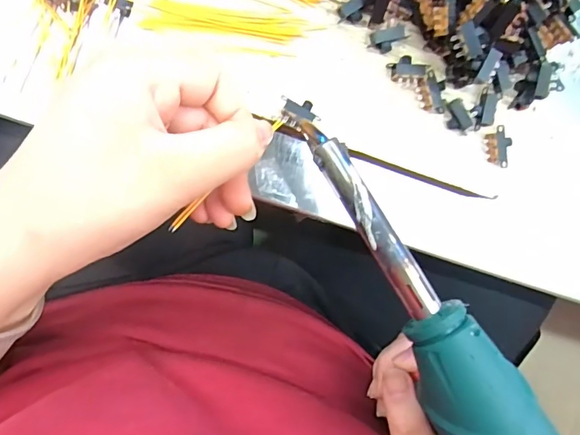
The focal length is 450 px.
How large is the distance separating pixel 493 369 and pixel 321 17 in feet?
0.593

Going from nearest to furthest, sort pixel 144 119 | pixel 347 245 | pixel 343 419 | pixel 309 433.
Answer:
pixel 144 119
pixel 309 433
pixel 343 419
pixel 347 245

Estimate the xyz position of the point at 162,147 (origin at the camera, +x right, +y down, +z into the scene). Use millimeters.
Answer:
(-49, -27, 171)

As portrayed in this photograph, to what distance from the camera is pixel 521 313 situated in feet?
1.305

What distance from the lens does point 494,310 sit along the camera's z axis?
40.9cm

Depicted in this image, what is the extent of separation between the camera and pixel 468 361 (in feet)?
0.584

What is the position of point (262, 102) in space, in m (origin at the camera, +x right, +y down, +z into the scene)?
(-0.014, -0.058, 0.226)

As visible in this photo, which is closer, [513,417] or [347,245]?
[513,417]

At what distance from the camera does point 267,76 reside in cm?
22.4

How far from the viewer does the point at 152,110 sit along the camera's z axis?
0.587ft

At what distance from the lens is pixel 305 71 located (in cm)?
22.6

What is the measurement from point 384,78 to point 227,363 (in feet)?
0.573

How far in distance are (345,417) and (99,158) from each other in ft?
0.602

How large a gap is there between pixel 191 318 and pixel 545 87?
0.777ft

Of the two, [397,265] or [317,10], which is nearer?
[397,265]

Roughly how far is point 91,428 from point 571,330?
3.955ft

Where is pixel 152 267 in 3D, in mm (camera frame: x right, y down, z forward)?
(-107, 39, 348)

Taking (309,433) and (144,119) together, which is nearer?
(144,119)

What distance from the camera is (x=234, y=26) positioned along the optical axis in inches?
8.71

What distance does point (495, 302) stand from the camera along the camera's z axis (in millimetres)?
409

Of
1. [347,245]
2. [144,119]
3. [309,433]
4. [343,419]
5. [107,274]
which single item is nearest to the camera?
[144,119]

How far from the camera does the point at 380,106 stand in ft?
0.769

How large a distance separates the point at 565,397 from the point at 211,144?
1284mm
